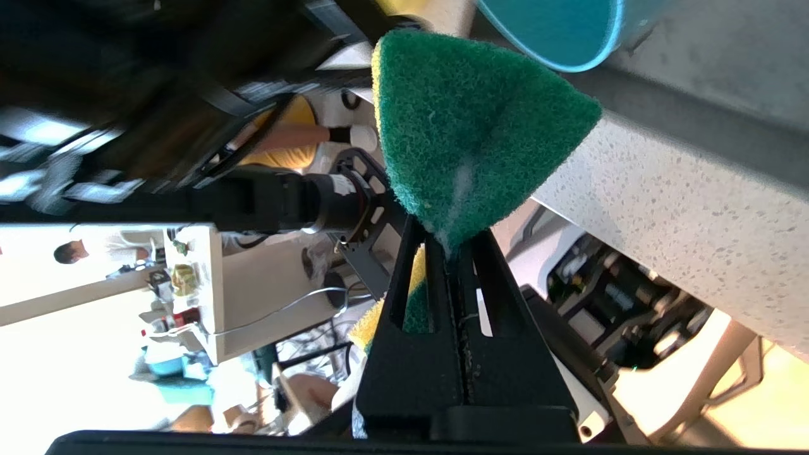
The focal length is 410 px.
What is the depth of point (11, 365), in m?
3.16
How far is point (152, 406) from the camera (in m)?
3.75
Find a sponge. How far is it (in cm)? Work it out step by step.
Position in the image: (484, 121)
Edge pixels: (382, 38), (534, 189)
Span in the image = sqrt((534 - 382)**2 + (189 - 38)**2) = 214 px
Actual span ~ 5.1 cm
Distance from the camera = focal length * actual span / span in the image = 410 * 5.1 / 214 = 9.8 cm
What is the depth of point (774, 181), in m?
0.28
